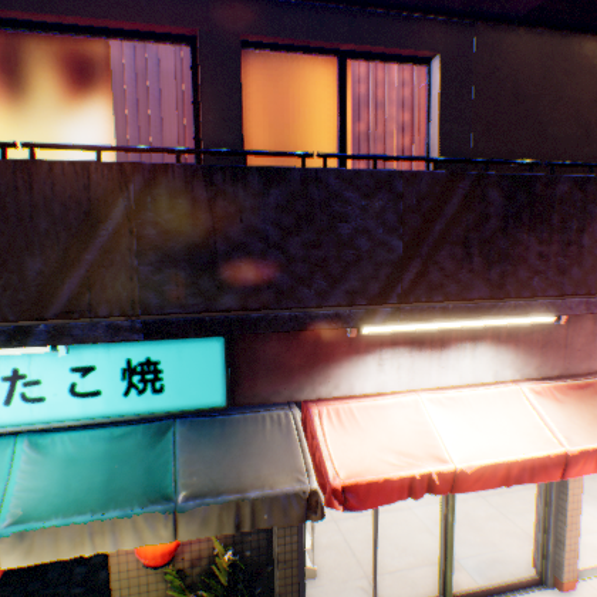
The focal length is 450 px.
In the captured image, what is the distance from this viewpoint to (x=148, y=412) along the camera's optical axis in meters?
4.25

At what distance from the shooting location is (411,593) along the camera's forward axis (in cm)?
634

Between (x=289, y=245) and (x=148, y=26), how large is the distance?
8.63 feet

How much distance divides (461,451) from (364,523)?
167 inches

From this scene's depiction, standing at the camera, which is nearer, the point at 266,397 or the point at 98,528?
the point at 98,528

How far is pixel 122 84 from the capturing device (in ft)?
14.8

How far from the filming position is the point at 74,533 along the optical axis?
3.53 metres

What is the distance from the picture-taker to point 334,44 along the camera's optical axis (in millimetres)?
4693

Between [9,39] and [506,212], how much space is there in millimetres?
4859

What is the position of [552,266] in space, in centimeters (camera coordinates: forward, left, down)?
(401, -222, -28)

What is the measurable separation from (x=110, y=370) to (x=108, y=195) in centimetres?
178

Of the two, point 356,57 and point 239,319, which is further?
point 356,57

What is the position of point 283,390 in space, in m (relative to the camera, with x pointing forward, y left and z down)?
(4.65, 0.15, 0.94)

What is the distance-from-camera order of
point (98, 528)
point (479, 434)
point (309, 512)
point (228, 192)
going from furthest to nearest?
point (479, 434) → point (309, 512) → point (98, 528) → point (228, 192)

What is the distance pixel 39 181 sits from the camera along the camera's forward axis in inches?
116

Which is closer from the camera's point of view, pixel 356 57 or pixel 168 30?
pixel 168 30

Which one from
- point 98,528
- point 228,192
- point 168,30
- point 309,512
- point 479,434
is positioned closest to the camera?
point 228,192

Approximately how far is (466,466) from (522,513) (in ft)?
16.8

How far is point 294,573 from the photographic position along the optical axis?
5.24 meters

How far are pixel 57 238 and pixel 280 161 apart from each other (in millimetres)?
2766

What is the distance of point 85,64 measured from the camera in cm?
453

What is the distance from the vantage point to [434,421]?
472 centimetres

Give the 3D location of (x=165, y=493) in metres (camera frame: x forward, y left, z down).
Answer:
(3.80, 1.12, 1.66)
